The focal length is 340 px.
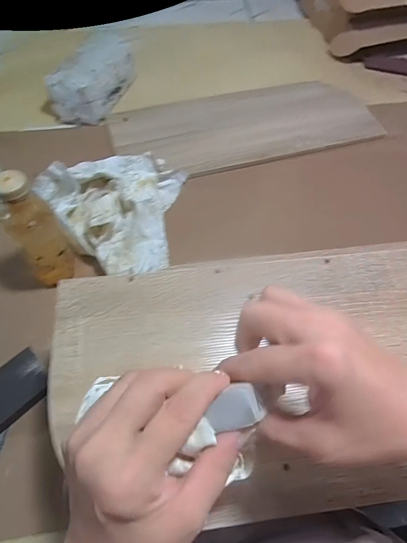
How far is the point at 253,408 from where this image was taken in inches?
7.70

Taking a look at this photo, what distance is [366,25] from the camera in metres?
0.905

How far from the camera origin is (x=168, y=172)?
2.192 ft

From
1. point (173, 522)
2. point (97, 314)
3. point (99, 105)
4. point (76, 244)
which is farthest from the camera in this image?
point (99, 105)

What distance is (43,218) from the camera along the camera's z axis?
0.463 m

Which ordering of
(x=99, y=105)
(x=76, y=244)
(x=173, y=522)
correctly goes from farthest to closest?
(x=99, y=105) > (x=76, y=244) > (x=173, y=522)

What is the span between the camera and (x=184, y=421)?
0.581ft

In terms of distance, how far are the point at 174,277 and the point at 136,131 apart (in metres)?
0.529

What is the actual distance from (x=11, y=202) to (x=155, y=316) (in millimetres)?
239

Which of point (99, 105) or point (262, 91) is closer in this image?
point (99, 105)

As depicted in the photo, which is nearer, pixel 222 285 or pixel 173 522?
pixel 173 522

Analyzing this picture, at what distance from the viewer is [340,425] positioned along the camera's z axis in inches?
7.09

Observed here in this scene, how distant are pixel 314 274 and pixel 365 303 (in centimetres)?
6.2

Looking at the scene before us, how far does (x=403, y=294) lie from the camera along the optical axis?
14.83 inches

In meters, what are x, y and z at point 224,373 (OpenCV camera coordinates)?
(0.013, 0.064, 0.214)

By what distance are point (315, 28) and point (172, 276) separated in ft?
3.366

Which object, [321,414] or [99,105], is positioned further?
[99,105]

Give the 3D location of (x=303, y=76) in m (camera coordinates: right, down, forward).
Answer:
(0.255, -0.497, 0.869)

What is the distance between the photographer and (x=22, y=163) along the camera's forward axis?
2.591 ft

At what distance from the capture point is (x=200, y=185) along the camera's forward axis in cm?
78.6

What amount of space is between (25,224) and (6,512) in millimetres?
367

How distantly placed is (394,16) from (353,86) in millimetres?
217

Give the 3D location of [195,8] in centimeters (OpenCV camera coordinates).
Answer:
(-2.4, -84.0, 109.2)
